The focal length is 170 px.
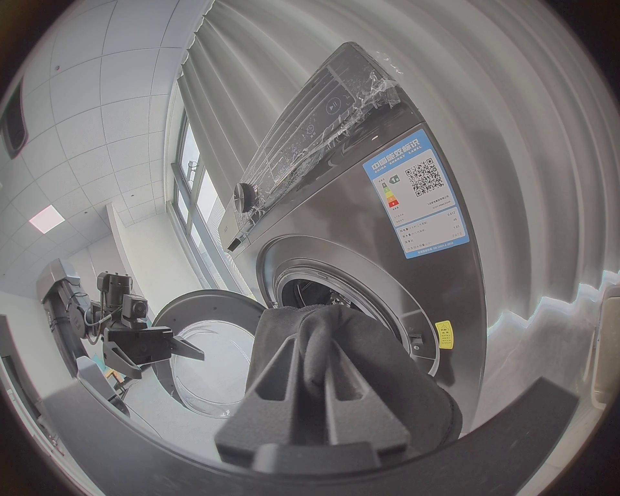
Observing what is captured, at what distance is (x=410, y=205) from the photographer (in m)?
0.14

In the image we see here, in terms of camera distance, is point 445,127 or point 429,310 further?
point 429,310

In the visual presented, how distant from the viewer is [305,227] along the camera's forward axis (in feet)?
0.80

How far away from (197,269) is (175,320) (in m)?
3.44

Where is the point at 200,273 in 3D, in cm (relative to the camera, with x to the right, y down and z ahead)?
(-234.6, 54.6, 315.0)

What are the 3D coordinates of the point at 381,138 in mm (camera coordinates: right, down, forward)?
(66, -101, 130)

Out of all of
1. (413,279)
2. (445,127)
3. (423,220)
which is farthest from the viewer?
(413,279)

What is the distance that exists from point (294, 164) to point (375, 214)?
11.4cm

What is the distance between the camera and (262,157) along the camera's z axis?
24.2 centimetres

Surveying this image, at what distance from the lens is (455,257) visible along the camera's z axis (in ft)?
0.43

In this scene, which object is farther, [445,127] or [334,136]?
[334,136]

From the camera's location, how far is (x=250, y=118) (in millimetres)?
731

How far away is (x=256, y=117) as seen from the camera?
71.4 cm

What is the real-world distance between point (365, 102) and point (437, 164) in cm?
8.2

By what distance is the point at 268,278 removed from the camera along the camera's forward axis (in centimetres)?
42.5

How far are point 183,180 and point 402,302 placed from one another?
3235 millimetres

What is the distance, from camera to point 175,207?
299.1 centimetres

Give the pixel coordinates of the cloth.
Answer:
[388, 368]
